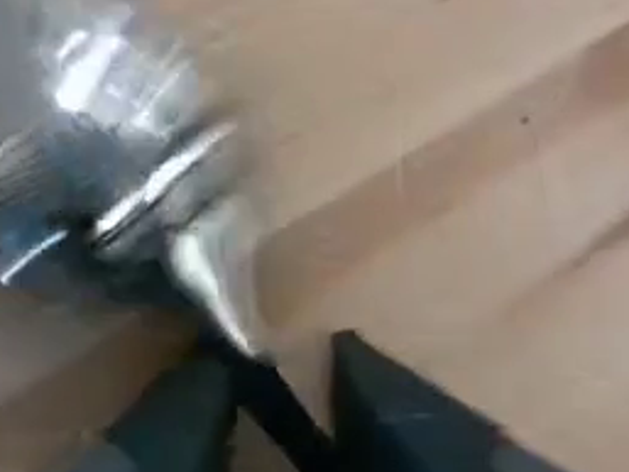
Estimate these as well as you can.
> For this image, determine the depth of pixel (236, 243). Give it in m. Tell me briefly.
Maybe 0.10 meters.
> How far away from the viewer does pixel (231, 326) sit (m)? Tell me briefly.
About 0.09 meters.
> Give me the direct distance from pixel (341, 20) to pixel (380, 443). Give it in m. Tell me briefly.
0.06 meters or so.
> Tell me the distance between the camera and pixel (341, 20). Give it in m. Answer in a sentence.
It's 0.11 meters away.
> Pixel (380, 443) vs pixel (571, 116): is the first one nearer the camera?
Yes.
